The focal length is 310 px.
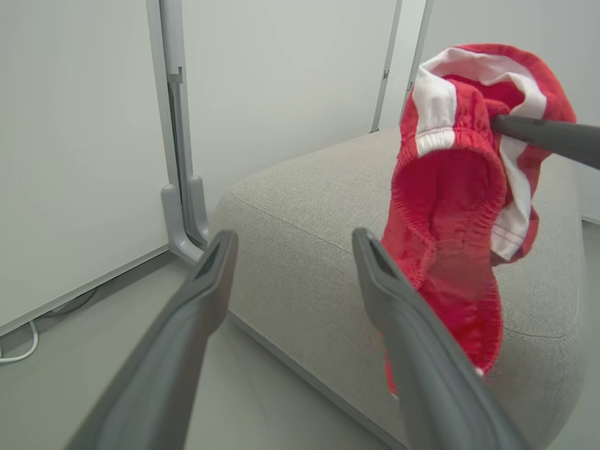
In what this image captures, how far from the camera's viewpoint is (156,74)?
62.3 cm

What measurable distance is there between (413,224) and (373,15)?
126.4 cm

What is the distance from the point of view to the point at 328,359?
440 mm

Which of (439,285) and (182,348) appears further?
(439,285)

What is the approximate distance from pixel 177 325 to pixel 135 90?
67.7 centimetres

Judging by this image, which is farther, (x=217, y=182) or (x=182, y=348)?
(x=217, y=182)

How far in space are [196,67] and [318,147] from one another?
619mm

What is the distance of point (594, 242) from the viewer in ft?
3.613

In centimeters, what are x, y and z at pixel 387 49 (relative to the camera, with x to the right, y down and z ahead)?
(39.1, -78.3, 132.1)

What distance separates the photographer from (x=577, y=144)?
15.1 cm

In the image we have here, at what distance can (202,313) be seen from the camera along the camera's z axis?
0.077m

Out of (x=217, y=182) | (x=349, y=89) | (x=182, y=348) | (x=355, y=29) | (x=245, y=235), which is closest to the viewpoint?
(x=182, y=348)

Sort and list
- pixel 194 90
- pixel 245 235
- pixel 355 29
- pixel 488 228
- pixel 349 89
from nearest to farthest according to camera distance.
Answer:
1. pixel 488 228
2. pixel 245 235
3. pixel 194 90
4. pixel 355 29
5. pixel 349 89

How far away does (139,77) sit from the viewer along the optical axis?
59.6 cm

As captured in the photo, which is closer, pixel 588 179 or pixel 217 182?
pixel 217 182

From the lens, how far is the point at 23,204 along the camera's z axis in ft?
1.699

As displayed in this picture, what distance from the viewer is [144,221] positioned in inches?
28.74

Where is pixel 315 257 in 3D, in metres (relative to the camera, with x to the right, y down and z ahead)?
(0.022, 0.044, 0.413)

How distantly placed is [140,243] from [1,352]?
13.02 inches

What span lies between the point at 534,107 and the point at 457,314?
0.474 ft

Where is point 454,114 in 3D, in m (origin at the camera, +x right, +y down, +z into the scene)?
(0.094, -0.068, 0.181)

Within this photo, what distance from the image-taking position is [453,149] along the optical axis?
0.585 feet

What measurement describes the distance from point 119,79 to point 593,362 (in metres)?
1.172
